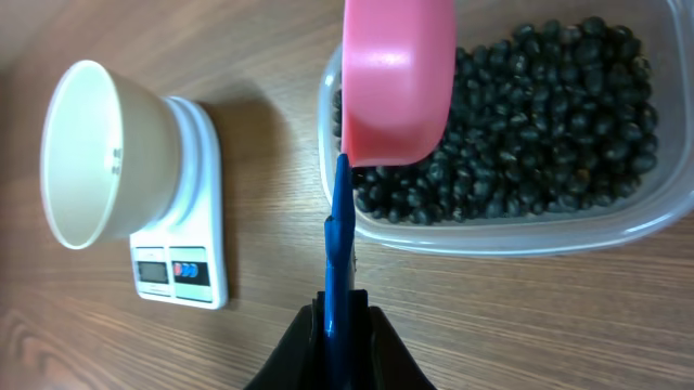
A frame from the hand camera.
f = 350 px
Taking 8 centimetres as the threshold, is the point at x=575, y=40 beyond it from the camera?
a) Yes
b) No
a)
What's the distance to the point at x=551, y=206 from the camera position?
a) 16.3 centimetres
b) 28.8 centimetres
a)
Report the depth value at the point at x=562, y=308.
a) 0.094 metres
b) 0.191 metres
b)
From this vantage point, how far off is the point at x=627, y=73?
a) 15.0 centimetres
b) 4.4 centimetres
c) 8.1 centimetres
a)
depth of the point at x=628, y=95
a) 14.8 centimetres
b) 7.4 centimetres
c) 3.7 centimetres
a)
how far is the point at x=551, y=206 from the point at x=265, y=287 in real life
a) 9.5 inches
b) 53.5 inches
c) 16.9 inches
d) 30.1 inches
a)
